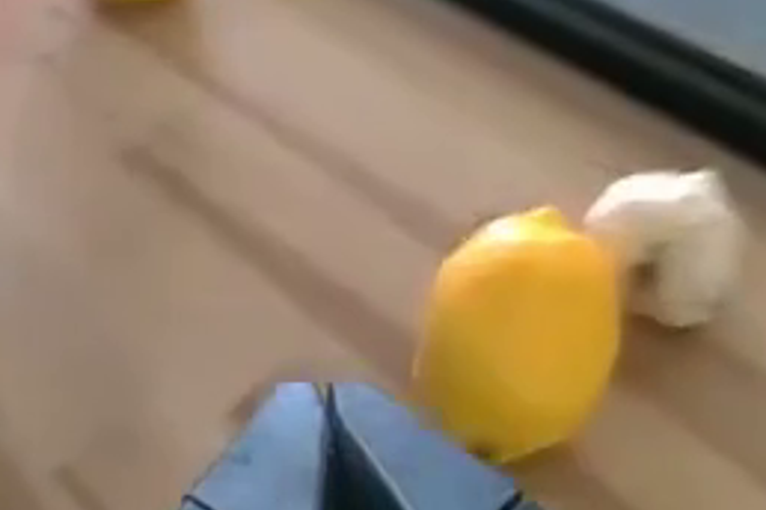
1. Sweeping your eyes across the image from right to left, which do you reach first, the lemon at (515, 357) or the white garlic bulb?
the white garlic bulb
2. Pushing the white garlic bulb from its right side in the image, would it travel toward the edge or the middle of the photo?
the middle
